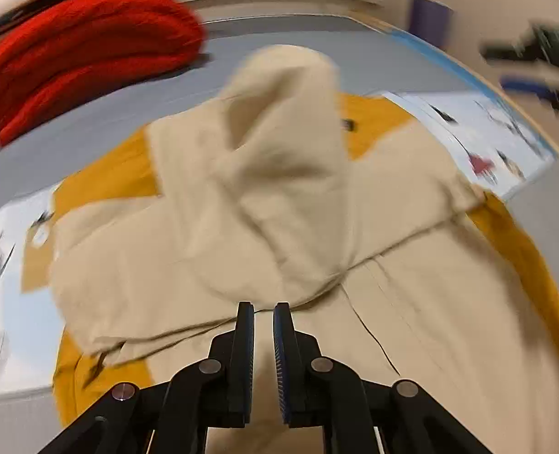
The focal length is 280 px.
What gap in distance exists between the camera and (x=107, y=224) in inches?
10.38

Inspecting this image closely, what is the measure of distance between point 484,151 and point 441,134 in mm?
109

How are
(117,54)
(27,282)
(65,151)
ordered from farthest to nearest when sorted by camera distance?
(117,54) → (65,151) → (27,282)

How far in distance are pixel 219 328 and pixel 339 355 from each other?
10.2 cm

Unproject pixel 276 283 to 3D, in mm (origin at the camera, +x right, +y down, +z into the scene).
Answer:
(-3, 48, 235)

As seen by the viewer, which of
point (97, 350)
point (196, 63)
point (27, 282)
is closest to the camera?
point (97, 350)

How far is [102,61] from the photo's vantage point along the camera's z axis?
1.477 ft

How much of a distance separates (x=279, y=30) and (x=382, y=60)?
0.377m

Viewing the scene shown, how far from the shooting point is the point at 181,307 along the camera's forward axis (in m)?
0.222

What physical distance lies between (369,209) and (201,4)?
1.053m

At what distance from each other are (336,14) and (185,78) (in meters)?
0.968

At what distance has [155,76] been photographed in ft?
1.811

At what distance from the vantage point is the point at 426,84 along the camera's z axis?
1.978ft

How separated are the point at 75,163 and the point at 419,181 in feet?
1.726

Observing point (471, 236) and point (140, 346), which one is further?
point (471, 236)

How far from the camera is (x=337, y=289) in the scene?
25.3cm

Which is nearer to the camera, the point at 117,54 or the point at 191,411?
the point at 191,411

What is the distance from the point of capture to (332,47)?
2.303ft

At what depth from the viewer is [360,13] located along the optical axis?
1.005 metres

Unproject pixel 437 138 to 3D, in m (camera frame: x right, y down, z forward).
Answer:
(0.295, -0.166, 0.445)

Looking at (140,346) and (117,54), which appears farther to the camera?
(117,54)

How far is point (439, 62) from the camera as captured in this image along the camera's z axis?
2.407 ft

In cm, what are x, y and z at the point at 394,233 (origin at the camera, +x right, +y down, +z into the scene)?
(12.7, 0.6, 29.4)
